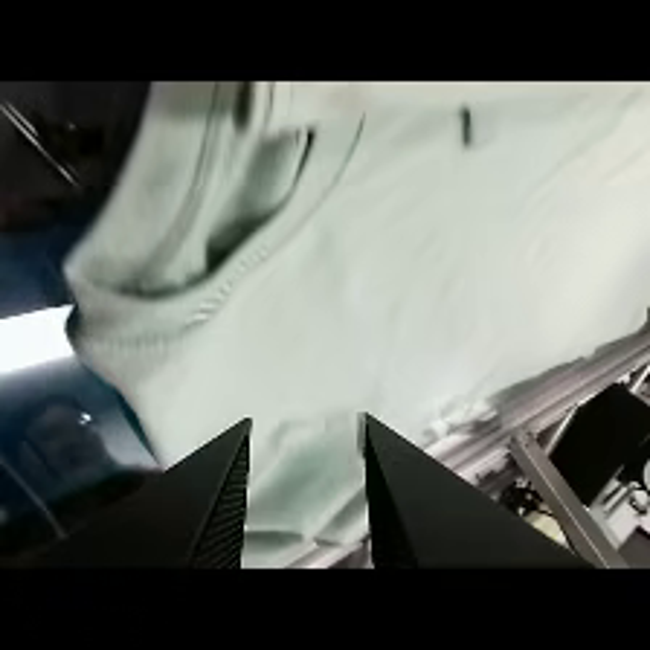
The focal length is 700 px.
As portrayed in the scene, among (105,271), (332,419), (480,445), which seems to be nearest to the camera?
(105,271)

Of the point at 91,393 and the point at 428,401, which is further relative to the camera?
the point at 428,401

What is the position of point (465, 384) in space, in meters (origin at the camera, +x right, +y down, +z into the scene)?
(0.131, 0.039, 0.564)

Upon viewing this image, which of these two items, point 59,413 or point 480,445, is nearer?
point 59,413

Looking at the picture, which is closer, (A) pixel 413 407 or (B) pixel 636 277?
(A) pixel 413 407

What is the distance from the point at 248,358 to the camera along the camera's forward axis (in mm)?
335

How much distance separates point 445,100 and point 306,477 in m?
0.22

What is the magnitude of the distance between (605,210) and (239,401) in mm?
355

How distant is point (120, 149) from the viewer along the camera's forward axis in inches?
9.38

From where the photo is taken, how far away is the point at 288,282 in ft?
1.08

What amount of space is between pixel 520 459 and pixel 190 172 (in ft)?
1.73

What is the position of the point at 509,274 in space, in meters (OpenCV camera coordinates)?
(0.147, -0.044, 0.496)

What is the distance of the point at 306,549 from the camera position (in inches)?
21.13

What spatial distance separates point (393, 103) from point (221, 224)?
0.314 feet

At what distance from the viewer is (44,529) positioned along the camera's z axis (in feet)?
1.13

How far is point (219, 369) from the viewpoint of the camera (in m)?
0.32

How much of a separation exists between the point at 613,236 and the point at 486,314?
0.547ft

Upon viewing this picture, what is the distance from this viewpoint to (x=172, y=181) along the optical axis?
0.819ft

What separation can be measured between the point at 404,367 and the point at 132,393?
22.4 cm

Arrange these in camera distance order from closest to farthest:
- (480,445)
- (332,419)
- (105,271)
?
(105,271), (332,419), (480,445)

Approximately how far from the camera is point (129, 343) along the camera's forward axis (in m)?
0.28

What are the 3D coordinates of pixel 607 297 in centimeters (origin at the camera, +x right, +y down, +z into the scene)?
(30.5, -3.9, 69.7)

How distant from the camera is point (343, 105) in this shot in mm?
282
